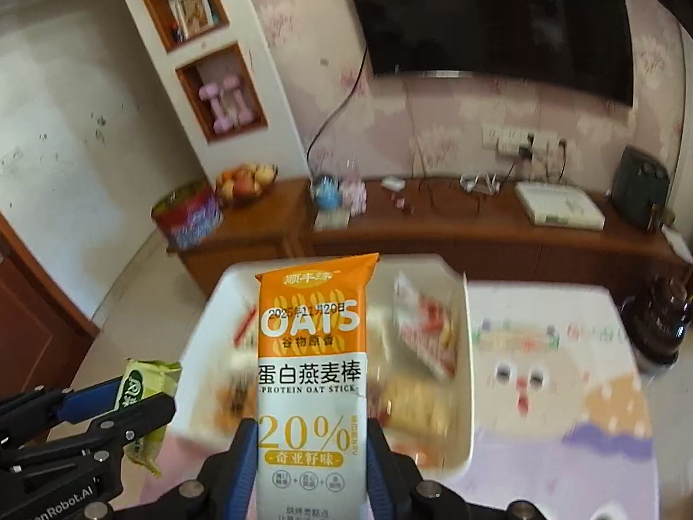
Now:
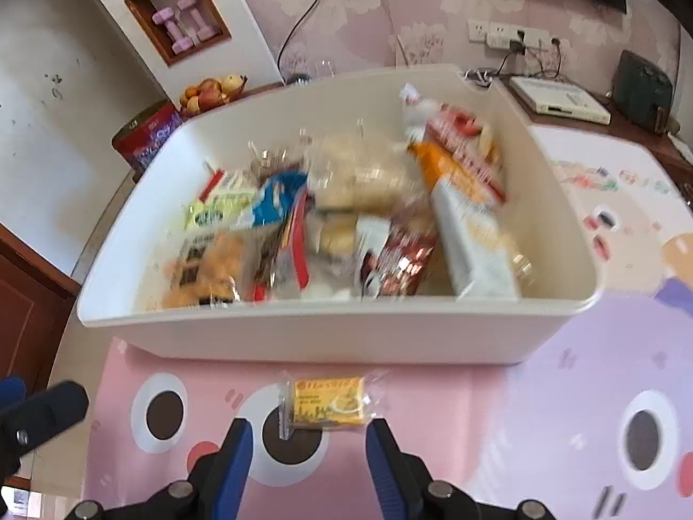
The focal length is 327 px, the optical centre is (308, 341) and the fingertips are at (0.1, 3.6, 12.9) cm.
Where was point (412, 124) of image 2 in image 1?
[399, 306]
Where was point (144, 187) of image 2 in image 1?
[204, 323]
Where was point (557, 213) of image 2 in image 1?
[464, 408]
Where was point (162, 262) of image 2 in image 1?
[214, 386]
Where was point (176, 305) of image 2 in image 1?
[227, 426]
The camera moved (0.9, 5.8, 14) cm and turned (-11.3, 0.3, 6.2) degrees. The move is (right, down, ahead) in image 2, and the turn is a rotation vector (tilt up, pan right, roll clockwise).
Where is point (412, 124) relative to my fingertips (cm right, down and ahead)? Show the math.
In image 1: (399, 306)
Lens distortion: too large to triangulate
Depth by eye ~ 21.7 cm
Right of the camera ~ 8.6 cm
Down from the camera ~ -18.1 cm
From the fingertips = (right, down, depth) - fingertips = (8.6, -18.1, 21.7) - (0.1, 3.6, 12.9) = (8.5, -21.7, 8.8) cm
Would the fingertips close on that exact spot? no
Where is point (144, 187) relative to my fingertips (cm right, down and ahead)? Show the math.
In image 1: (204, 323)
Lens distortion: too large to triangulate
Depth by eye ~ 24.7 cm
Right of the camera ~ -15.0 cm
Down from the camera ~ -14.1 cm
From the fingertips = (right, down, depth) - fingertips = (-15.0, -14.1, 24.7) - (0.1, 3.6, 12.9) = (-15.1, -17.7, 11.8) cm
Would the fingertips close on that exact spot? no
